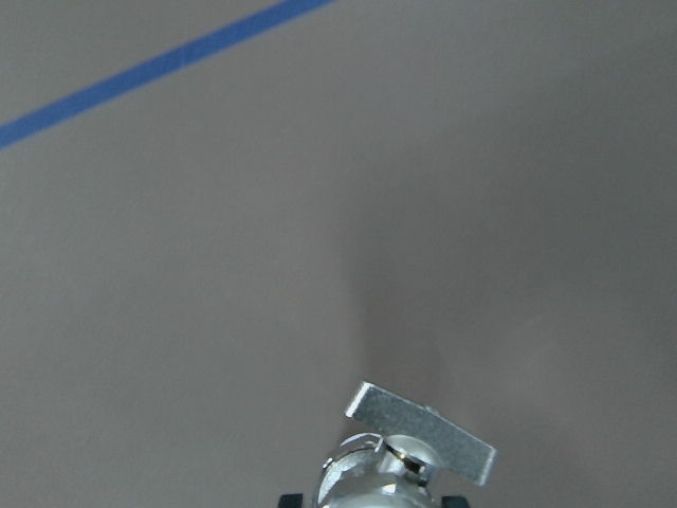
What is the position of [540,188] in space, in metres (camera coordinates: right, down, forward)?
(0.091, -0.030, 0.221)

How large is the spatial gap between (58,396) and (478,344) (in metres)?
0.186

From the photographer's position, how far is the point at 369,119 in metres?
0.224

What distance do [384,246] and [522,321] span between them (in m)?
0.069

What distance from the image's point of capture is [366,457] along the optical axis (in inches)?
7.00

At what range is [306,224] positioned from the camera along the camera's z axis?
220 mm

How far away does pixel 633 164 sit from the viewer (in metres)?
0.222

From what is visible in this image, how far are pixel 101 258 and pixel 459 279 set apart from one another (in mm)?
160

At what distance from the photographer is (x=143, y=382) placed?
21.5 centimetres

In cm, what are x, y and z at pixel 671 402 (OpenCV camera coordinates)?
(14.6, 6.5, 21.5)

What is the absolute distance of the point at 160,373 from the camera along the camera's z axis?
21.6 cm

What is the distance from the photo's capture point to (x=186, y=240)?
0.220 meters

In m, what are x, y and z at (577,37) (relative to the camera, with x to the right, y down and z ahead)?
(0.110, -0.101, 0.226)

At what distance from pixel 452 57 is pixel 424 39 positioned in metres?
0.015

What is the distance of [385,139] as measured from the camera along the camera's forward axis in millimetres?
223

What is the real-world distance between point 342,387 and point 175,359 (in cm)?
7.5

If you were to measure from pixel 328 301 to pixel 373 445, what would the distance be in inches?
2.56

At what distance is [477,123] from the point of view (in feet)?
0.733
